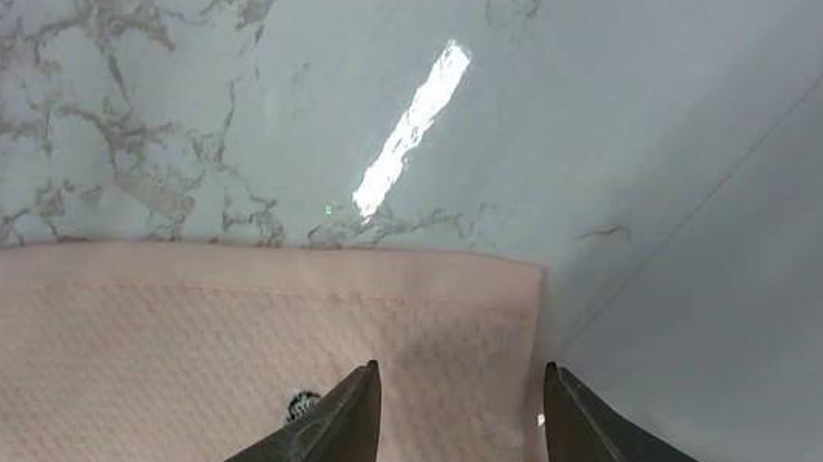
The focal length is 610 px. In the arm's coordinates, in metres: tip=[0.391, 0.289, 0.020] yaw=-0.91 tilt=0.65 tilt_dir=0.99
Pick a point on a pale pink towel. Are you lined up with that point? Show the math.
Pale pink towel: pixel (136, 360)
Spot straight below the gripper: (469, 370)
Gap right in the image ≈ -0.107 m
Gap up in the image ≈ -0.007 m
Image right, in the arm's axes = (cos(yaw), sin(yaw)) = (cos(-0.91), sin(-0.91)) = (0.614, -0.790)
Image up, in the arm's axes = (-sin(yaw), cos(yaw)) = (0.790, 0.614)
Move = gap right · image right + gap up · image up = -0.107 · (0.614, -0.790) + (-0.007) · (0.790, 0.614) = (-0.071, 0.080) m
Goal = tip + move = (0.391, 0.289) + (-0.071, 0.080) = (0.320, 0.369) m
Distance to move = √((-0.071)² + 0.080²) = 0.107 m
Lined up (within 0.02 m)? 0.107 ≥ 0.02, so no
